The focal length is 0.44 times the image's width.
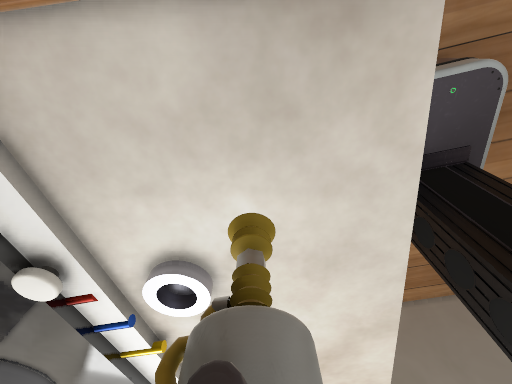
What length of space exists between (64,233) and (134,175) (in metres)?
0.105

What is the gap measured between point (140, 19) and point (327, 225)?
0.238m

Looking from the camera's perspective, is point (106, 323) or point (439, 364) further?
point (439, 364)

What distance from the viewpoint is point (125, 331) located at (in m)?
0.320

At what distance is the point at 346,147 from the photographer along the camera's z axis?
0.209 meters

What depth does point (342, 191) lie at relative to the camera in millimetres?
232

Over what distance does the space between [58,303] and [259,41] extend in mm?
348

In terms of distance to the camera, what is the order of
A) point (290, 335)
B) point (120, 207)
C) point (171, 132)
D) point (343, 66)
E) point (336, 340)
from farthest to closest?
point (336, 340), point (120, 207), point (171, 132), point (343, 66), point (290, 335)

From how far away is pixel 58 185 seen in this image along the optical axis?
0.742 feet

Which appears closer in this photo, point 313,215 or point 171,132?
point 171,132

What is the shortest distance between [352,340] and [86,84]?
46.4cm

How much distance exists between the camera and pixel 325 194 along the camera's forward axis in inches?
9.21

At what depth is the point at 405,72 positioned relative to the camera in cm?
17.9

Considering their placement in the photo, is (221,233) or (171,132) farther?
(221,233)

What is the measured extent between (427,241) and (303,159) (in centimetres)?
82.5

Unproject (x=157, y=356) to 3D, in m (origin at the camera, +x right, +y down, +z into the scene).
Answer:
(-0.148, 0.248, 0.354)

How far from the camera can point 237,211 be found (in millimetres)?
243

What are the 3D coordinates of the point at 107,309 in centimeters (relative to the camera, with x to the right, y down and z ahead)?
(-18.6, 14.7, 29.5)

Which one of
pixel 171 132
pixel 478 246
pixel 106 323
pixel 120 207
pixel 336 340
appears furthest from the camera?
pixel 478 246

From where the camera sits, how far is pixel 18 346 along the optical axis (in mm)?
305

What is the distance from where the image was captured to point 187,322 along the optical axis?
0.341m

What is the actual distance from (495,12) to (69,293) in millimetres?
1544

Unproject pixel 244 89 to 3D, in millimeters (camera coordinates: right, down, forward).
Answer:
(-9, -80, 185)
